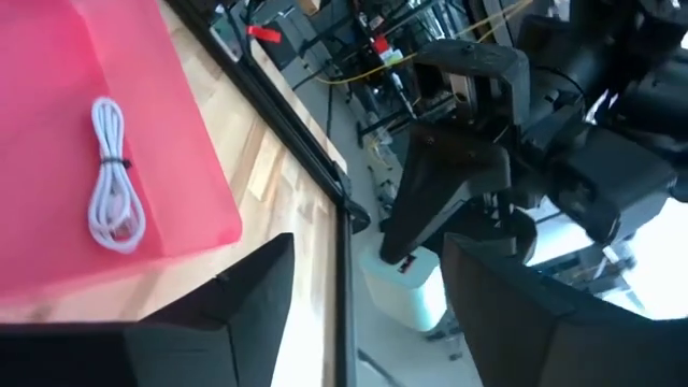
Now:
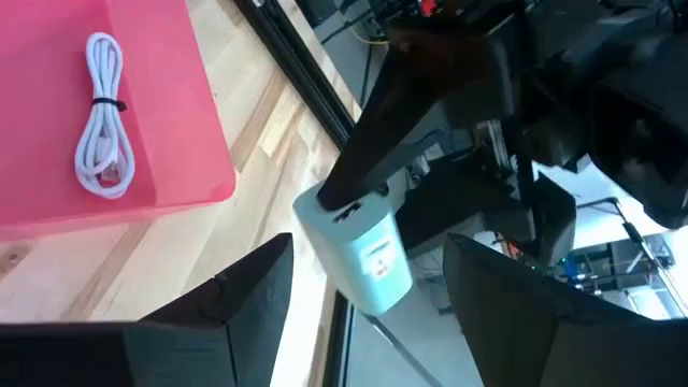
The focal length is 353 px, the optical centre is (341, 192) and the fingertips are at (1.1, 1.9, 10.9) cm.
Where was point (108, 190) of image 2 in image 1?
[122, 245]
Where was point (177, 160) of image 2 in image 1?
[183, 211]
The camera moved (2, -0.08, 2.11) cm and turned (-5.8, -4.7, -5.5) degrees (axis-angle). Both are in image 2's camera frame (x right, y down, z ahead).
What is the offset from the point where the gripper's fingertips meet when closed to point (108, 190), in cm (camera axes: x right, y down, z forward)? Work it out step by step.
Match in image 1: (122, 245)
Lens distortion: small
With the camera's turn undone = (122, 245) rotated by (5.8, 4.7, 5.5) degrees = (159, 189)
Shift in x = 159 − 108 = 51 px
Pixels from centre = 159 − 341 = -182 px
Depth = (focal length × move right − pixels from centre × move ahead) / shift = (353 × 2 − (-182) × 2.11) / 51 = (706 − (-384.02)) / 51 = 1090.02 / 51 = 21.4 cm
Right of the camera ≈ -14.3 cm
Down from the camera ≈ -0.1 cm
From the fingertips = (right, down, depth) − fingertips = (-14.3, -0.1, 21.4) − (1.1, 1.9, 10.9) = (-15.4, -2.0, 10.5) cm
Would the fingertips close on that exact spot? no
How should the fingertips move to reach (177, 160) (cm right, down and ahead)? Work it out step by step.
Match in image 1: (183, 211)
Lens distortion: small
With the camera's turn undone = (183, 211) rotated by (5.8, 4.7, 5.5) degrees = (217, 162)
Shift in x = 217 − 177 = 40 px
Pixels from centre = 217 − 341 = -124 px
Depth = (focal length × move right − pixels from centre × move ahead) / shift = (353 × 2 − (-124) × 2.11) / 40 = (706 − (-261.64)) / 40 = 967.64 / 40 = 24.2 cm
Right of the camera = (x − centre x) × depth / focal length = (177 − 341) × 24.2 / 353 = -11.2 cm
Down from the camera = (y − centre y) × depth / focal length = (160 − 192) × 24.2 / 353 = -2.2 cm
From the fingertips = (right, down, depth) − fingertips = (-11.2, -2.2, 24.2) − (1.1, 1.9, 10.9) = (-12.3, -4.1, 13.3) cm
Would the fingertips close on that exact spot? no
